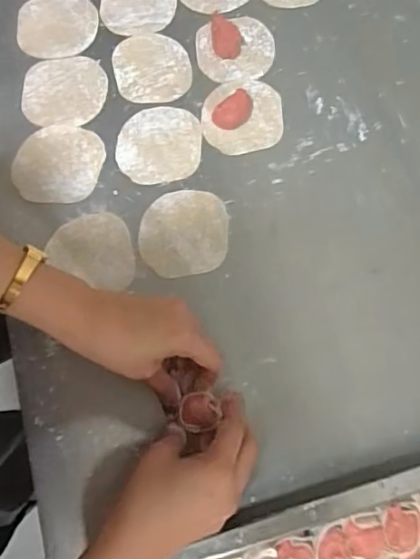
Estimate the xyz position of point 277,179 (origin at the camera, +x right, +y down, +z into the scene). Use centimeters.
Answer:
(6.7, -10.1, 54.4)

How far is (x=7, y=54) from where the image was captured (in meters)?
0.538

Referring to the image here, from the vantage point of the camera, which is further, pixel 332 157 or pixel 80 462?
pixel 332 157

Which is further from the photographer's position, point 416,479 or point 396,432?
point 396,432

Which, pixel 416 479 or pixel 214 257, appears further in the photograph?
pixel 214 257

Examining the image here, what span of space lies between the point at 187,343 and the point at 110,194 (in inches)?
6.80

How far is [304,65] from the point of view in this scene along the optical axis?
56.4cm

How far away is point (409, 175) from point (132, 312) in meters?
0.317

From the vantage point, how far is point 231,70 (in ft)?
1.829

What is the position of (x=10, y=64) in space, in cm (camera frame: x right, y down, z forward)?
(-21.1, -22.4, 53.5)

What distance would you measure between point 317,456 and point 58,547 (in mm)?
218

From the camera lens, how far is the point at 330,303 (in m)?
0.536

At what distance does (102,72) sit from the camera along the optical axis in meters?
0.543

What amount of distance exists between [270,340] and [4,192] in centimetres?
28.9

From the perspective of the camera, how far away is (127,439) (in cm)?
49.9

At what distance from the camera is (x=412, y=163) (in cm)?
56.0

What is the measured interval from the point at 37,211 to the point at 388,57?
408 mm

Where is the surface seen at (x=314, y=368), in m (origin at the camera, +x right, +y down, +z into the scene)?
(0.092, 0.074, 0.524)

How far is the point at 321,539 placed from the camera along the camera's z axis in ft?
1.551

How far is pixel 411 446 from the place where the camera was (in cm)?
52.5

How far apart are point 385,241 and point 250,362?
0.573 ft
